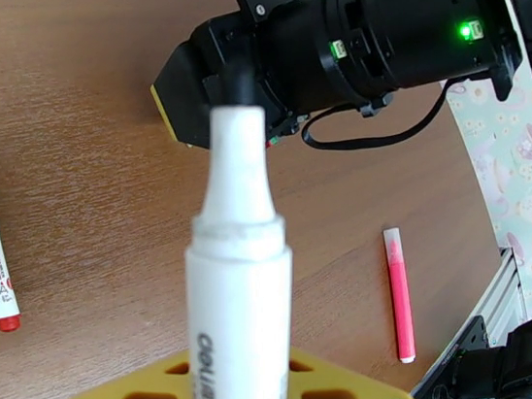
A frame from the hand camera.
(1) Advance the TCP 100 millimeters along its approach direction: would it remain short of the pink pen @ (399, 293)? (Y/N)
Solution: Y.
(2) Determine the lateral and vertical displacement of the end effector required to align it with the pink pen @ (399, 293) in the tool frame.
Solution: 14.3 centimeters right and 18.9 centimeters down.
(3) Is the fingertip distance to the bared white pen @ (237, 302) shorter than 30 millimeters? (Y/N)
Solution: N.
